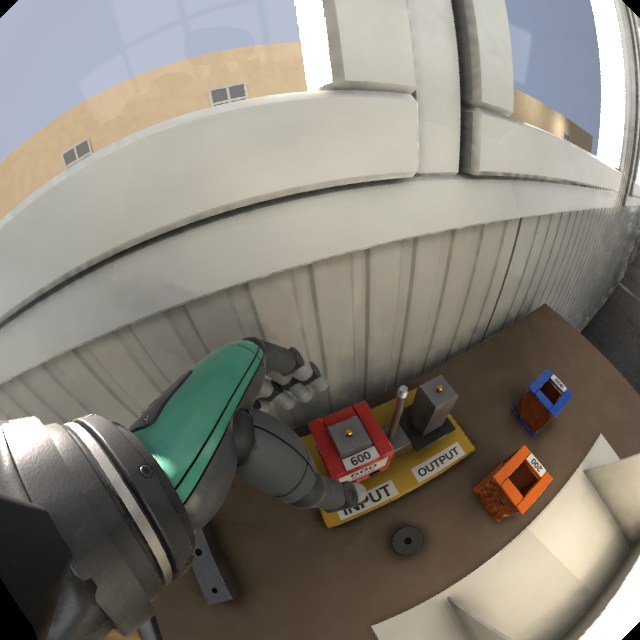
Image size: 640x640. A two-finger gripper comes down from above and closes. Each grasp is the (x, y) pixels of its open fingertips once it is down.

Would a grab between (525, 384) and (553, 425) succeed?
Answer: Yes

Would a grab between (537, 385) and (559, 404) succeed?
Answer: No

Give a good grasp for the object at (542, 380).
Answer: [[523, 385], [560, 420]]

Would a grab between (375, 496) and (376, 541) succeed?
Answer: No

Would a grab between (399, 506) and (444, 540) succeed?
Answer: No

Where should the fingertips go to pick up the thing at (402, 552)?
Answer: [[404, 518], [406, 564]]

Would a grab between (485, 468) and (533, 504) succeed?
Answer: Yes

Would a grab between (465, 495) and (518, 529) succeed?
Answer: No

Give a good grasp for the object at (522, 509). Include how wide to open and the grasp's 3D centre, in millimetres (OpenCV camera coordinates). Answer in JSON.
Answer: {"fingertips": [[509, 451], [509, 523]], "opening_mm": 90, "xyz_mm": [215, 187, 202]}

